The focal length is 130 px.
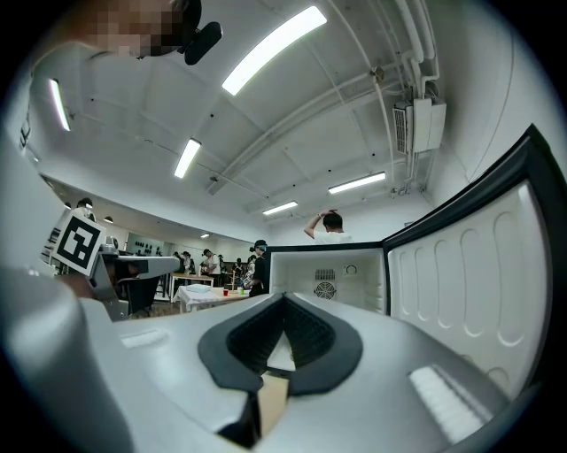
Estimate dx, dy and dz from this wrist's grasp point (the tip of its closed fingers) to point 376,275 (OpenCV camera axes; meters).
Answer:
(0.315, 0.115, 0.271)

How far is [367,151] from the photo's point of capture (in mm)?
2364

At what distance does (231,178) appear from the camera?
3.314 metres

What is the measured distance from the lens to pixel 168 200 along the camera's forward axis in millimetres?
3130

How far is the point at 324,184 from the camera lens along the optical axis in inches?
143.81

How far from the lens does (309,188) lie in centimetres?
391.1

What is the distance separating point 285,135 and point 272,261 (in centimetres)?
250.4

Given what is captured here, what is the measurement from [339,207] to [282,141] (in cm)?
273.4

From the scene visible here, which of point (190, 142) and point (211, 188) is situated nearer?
point (190, 142)

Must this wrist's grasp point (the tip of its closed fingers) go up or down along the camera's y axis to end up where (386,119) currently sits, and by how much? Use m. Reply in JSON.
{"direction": "up", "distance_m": 1.531}

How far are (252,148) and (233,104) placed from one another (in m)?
0.916

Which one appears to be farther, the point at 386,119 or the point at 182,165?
the point at 182,165

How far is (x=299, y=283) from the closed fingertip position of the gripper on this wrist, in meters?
0.544

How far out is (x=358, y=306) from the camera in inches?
19.18

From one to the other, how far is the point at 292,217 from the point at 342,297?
14.686ft

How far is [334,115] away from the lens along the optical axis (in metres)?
1.852

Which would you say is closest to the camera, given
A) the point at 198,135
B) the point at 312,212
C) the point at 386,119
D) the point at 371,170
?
the point at 386,119

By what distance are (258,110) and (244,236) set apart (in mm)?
4049

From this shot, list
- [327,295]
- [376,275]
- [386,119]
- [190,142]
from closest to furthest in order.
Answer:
[376,275]
[327,295]
[386,119]
[190,142]

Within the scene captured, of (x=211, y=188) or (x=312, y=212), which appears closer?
(x=211, y=188)

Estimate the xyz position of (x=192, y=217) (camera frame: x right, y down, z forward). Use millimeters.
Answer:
(-2807, -245, 3637)

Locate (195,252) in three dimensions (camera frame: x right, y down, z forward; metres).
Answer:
(-3.699, 1.144, 4.920)

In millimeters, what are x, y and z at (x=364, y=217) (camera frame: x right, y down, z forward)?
(2347, -234, 3572)

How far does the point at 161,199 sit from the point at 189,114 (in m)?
2.465

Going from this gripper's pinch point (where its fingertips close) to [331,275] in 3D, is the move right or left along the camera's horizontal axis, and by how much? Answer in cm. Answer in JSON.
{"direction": "right", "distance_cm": 22.2}

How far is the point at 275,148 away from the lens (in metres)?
2.622

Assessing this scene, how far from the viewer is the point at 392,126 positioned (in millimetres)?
1589
